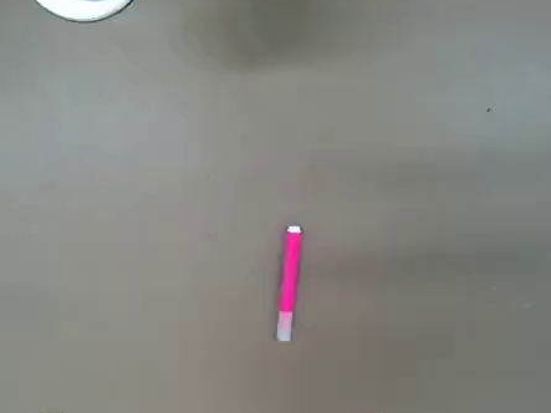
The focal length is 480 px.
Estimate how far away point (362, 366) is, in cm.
56.8
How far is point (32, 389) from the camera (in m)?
0.593
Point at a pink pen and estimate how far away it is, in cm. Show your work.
Pixel: (294, 239)
Endpoints: (283, 341), (295, 225)
Span in pixels = √((295 − 283)² + (341 − 225)²) = 117 px
True span ≈ 13.5 cm
Depth = focal length × true span ÷ span in pixels = 480 × 13.5 ÷ 117 = 55.4 cm
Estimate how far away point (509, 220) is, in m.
0.521
